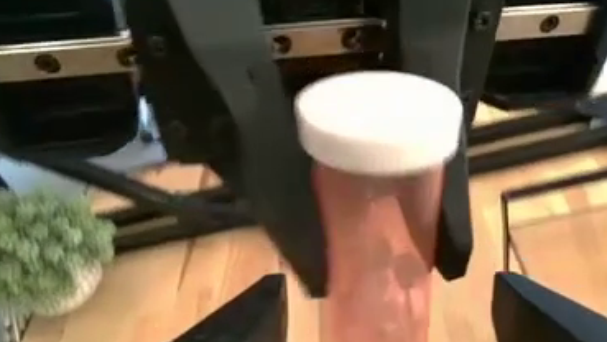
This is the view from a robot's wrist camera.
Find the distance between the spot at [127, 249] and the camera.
0.690 meters.
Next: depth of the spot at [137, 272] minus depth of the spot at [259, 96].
0.533 meters.
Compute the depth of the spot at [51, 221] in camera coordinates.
0.567 meters.
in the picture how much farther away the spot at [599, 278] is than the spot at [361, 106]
0.213 meters.
